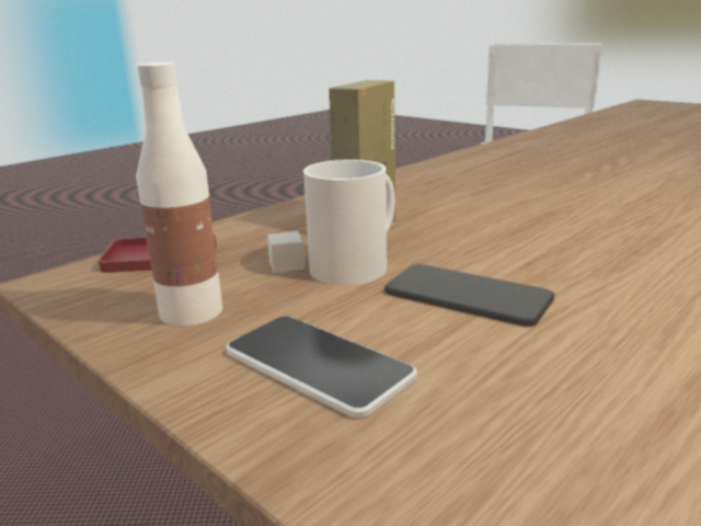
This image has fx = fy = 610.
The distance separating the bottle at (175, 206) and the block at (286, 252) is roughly 17 centimetres.
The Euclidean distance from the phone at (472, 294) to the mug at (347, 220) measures 14 centimetres.
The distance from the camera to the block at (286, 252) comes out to 67 centimetres.
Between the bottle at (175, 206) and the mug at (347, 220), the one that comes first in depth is the bottle.
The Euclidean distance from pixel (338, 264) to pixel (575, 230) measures 34 centimetres.
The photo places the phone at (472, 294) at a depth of 59 centimetres.
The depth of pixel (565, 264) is 68 centimetres.
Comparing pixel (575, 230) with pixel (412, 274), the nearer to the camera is pixel (412, 274).
